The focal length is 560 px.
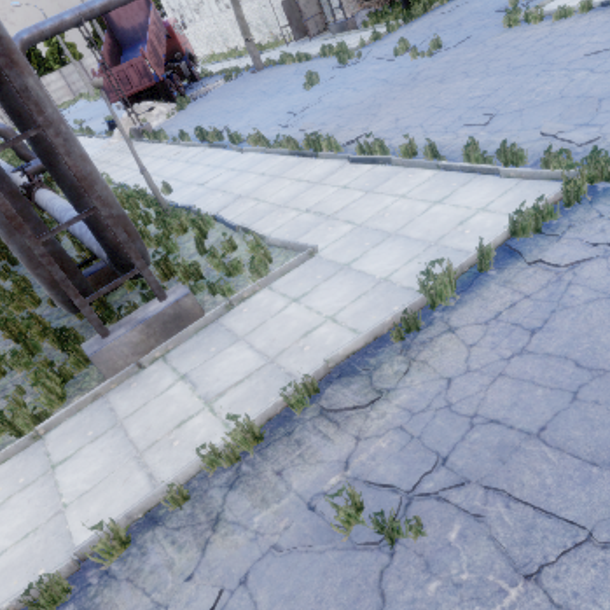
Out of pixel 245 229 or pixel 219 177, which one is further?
pixel 219 177

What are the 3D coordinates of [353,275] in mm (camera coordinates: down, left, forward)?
(-400, -776, 8537)

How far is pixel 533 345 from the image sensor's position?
5571mm

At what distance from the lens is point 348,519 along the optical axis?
4.49 meters

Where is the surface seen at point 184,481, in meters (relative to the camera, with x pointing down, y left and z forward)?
(1.94, 1.29, 6.04)

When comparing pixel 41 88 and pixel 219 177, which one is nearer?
pixel 41 88

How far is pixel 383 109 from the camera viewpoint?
15934 millimetres

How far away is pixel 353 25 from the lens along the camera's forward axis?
31582mm

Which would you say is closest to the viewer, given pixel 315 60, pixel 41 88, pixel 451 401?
pixel 451 401

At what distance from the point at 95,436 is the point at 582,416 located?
20.2ft

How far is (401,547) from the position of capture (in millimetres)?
4217

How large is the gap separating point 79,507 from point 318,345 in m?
3.39

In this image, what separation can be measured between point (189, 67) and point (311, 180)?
29953 mm

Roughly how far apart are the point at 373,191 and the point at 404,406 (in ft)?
20.9

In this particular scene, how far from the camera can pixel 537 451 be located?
439 cm

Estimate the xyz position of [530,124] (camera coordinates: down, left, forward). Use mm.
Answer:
(-3324, -4290, 10700)

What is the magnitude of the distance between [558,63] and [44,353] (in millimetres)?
12577

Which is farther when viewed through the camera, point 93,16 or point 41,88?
point 93,16

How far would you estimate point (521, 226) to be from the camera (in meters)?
7.27

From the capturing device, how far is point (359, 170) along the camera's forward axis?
41.0 feet

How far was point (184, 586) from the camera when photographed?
4.74m

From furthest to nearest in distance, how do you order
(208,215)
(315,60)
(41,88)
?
(315,60)
(208,215)
(41,88)

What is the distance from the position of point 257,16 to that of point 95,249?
117ft
